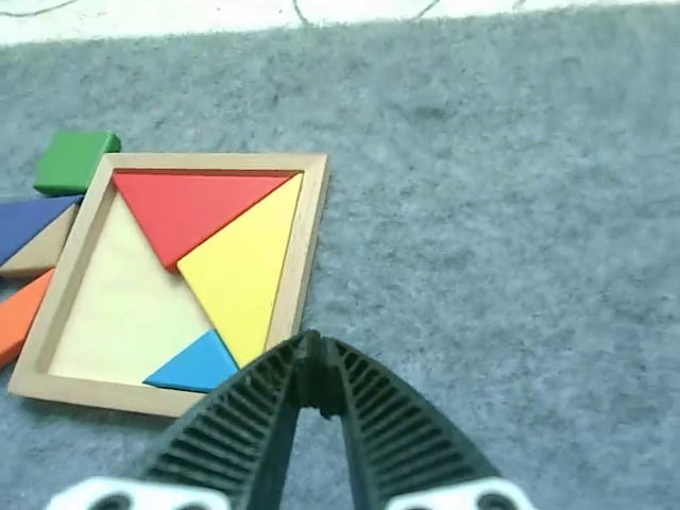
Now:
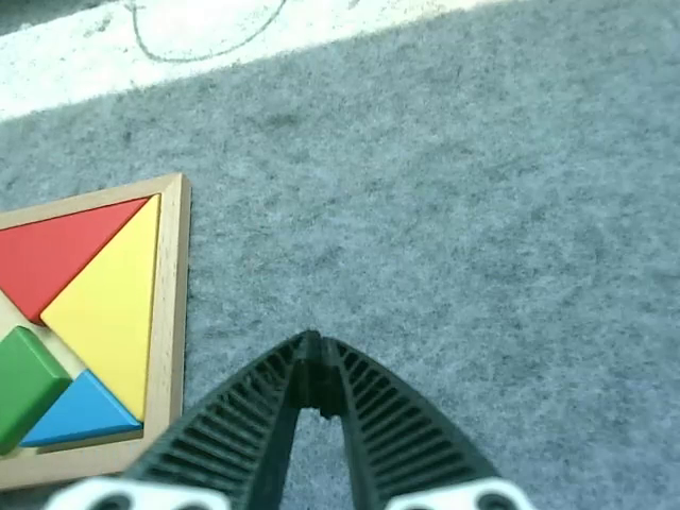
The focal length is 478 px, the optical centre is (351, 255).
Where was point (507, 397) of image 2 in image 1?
[618, 434]
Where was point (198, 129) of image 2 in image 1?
[343, 105]
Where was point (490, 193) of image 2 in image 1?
[634, 229]
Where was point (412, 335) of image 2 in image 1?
[532, 352]
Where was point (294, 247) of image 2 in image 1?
[425, 241]
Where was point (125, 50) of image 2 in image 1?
[281, 10]
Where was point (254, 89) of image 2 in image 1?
[404, 76]
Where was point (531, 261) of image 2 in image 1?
[667, 307]
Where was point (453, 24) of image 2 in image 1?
[624, 47]
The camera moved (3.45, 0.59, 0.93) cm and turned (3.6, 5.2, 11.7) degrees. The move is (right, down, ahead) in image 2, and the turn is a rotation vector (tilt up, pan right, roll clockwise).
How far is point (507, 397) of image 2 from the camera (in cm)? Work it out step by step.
Match in image 1: (618, 434)
Lens distortion: small
Corrected for the turn = (618, 434) rotated by (-3.6, -5.2, -11.7) degrees = (601, 407)
Disparity in x = 601 - 507 = 94 px
Pixels from centre = 601 - 351 = 250 px
Depth = (focal length * move right - pixels from centre * move ahead) / disparity = (478 * 3.45 - 250 * 0.93) / 94 = (1649.1 - 232.5) / 94 = 1416.6 / 94 = 15.1 cm
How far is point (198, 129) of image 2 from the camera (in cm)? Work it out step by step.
Match in image 1: (343, 105)
Lens distortion: small
Corrected for the turn = (343, 105) rotated by (-3.6, -5.2, -11.7) degrees = (273, 145)
Disparity in x = 273 - 198 = 75 px
Pixels from centre = 273 - 351 = -78 px
Depth = (focal length * move right - pixels from centre * move ahead) / disparity = (478 * 3.45 - (-78) * 0.93) / 75 = (1649.1 - (-72.54)) / 75 = 1721.64 / 75 = 23.0 cm
